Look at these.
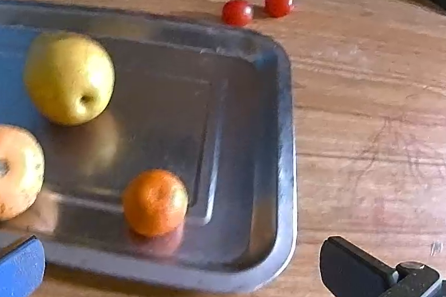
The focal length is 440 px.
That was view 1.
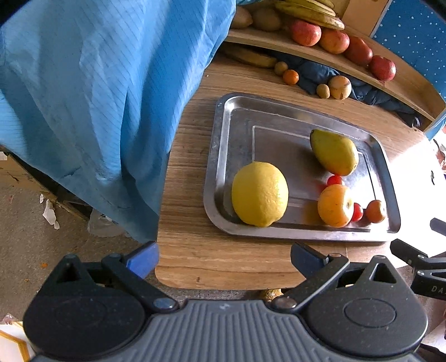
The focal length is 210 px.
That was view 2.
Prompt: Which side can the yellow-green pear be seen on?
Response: right

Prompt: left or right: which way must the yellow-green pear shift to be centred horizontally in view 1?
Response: right

